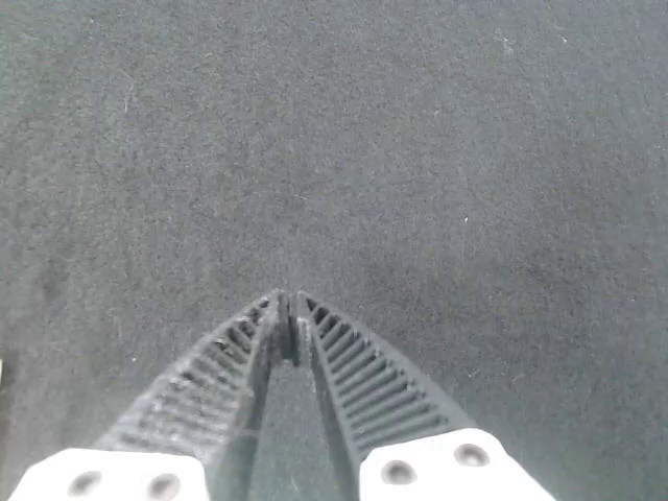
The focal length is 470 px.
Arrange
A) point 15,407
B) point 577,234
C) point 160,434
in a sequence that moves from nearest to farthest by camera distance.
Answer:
point 160,434, point 15,407, point 577,234

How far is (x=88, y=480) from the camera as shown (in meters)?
0.07

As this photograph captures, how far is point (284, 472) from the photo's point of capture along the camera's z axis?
0.523 ft

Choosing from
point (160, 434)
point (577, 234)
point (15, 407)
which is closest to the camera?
point (160, 434)

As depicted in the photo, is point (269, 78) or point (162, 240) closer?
point (162, 240)

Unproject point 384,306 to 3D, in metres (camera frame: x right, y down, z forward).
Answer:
(0.021, 0.023, 0.177)

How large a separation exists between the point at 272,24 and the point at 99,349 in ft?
0.49

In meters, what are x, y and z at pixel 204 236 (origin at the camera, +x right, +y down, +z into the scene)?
(-0.047, -0.003, 0.180)

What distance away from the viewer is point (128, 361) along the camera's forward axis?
6.52 inches

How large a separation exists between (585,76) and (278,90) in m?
0.14

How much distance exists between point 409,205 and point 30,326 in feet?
0.48

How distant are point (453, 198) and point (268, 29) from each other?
108mm

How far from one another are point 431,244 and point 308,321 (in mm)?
83

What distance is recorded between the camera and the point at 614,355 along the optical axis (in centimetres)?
17.7

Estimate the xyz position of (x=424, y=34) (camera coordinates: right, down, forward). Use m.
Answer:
(0.043, -0.092, 0.211)

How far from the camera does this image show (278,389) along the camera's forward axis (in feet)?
0.55

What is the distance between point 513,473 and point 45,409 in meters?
0.15

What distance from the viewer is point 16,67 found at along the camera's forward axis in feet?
0.64

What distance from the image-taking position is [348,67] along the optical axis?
0.669 feet

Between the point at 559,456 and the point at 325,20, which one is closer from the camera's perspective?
the point at 559,456

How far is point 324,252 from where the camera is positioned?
18.1cm

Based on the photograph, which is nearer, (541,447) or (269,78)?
(541,447)

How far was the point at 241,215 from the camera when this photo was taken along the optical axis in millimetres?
183
